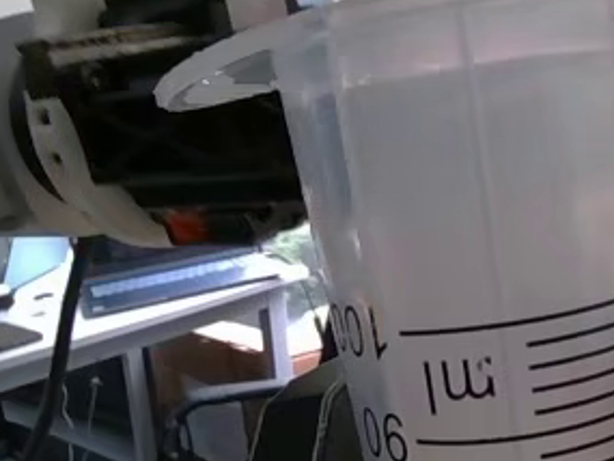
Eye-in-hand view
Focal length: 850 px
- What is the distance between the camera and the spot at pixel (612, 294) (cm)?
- Approximately 7.3 cm
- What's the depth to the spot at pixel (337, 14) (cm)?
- Approximately 7.5 cm
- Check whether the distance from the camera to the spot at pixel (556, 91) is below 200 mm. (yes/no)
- Yes
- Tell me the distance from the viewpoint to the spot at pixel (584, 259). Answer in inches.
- Approximately 2.8 in
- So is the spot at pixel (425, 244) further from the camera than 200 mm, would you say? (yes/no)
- No
